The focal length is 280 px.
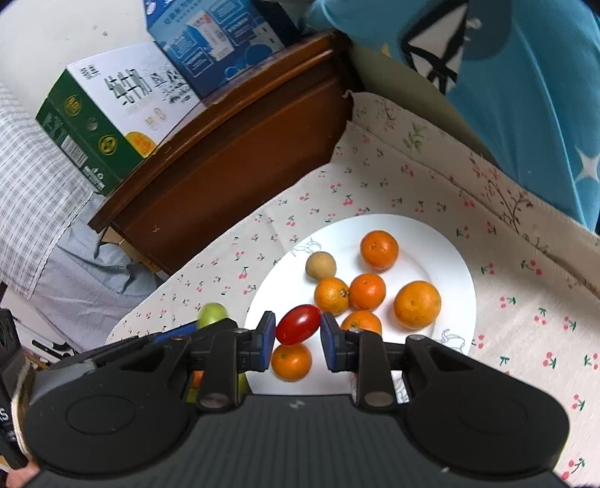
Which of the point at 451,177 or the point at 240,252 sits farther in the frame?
the point at 240,252

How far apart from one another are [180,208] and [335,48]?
32.8 centimetres

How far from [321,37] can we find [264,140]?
0.540 feet

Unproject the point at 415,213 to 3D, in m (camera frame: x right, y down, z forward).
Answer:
(0.117, -0.038, 0.257)

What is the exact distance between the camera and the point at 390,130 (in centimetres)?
25.9

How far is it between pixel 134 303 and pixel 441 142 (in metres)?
0.72

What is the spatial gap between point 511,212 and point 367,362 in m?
0.16

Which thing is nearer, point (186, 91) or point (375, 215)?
point (375, 215)

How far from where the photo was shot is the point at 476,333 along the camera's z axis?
0.527 ft

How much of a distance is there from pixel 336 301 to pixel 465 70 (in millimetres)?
190

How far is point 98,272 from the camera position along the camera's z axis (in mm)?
568

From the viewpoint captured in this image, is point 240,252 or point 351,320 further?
point 240,252

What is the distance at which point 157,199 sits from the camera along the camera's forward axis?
39.6cm

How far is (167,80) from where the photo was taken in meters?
0.45

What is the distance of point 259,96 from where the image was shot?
0.31 metres

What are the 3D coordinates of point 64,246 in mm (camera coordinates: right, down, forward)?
(-559, -15, 502)

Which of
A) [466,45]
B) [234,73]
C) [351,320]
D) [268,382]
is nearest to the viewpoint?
[466,45]

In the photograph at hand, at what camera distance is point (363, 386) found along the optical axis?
0.06 m

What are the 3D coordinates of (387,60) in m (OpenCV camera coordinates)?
(0.086, -0.183, 0.211)

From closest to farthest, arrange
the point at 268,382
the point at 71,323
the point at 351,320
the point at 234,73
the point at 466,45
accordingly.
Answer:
the point at 466,45
the point at 351,320
the point at 268,382
the point at 234,73
the point at 71,323

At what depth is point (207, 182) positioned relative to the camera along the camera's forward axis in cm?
39.5

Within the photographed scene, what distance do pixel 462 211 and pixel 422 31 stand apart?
0.15 m

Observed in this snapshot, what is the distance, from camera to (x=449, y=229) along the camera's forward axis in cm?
22.2
